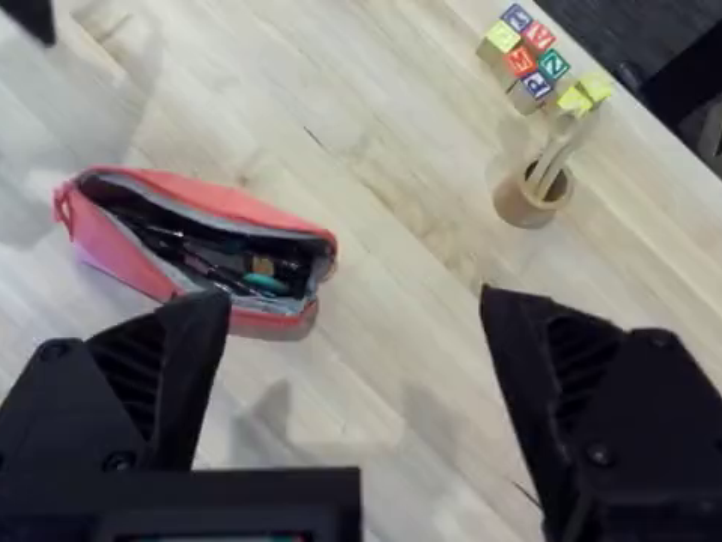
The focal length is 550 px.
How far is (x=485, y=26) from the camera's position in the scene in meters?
0.620

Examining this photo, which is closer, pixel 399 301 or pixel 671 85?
pixel 399 301

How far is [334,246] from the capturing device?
460mm

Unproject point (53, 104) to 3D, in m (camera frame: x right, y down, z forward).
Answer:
(-0.290, -0.157, 0.512)

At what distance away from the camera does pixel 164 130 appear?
52.7cm

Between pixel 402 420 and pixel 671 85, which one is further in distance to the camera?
pixel 671 85

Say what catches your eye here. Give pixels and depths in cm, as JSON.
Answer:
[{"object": "bag", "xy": [188, 249], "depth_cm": 47.6}]

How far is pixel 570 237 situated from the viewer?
22.87 inches

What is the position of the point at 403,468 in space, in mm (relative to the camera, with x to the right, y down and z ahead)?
(38, 178, 498)

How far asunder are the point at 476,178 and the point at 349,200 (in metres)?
0.138

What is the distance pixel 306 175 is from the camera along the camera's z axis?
1.780ft

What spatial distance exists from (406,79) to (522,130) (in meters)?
0.137

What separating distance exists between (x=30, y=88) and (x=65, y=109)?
38mm

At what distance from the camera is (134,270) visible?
447 mm

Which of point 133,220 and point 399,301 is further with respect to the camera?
point 399,301

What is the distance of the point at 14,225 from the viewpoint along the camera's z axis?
483mm

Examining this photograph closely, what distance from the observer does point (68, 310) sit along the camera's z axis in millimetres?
476

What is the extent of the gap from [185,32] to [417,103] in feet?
0.814
